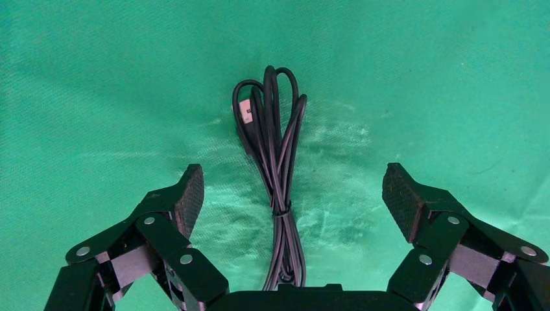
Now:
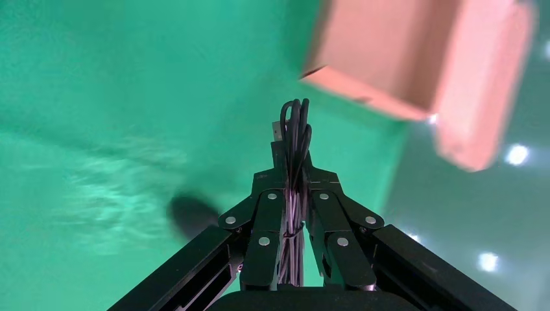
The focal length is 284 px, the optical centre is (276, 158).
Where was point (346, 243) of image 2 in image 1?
on the gripper
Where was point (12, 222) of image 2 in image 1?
hidden
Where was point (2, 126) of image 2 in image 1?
[56, 71]
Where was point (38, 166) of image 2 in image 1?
[124, 147]
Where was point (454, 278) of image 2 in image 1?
on the gripper
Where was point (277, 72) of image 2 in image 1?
out of view
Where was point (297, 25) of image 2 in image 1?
out of view
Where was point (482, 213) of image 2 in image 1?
out of view
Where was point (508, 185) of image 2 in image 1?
out of view
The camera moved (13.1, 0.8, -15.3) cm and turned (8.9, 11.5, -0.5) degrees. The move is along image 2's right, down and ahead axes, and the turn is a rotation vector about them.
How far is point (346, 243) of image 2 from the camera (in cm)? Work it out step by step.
In image 1: it moves with the camera, so can't triangulate
Depth by eye ≈ 8.8 cm
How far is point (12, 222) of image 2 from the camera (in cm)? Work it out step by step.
In image 1: hidden, so can't triangulate
Depth by eye ≈ 27.9 cm
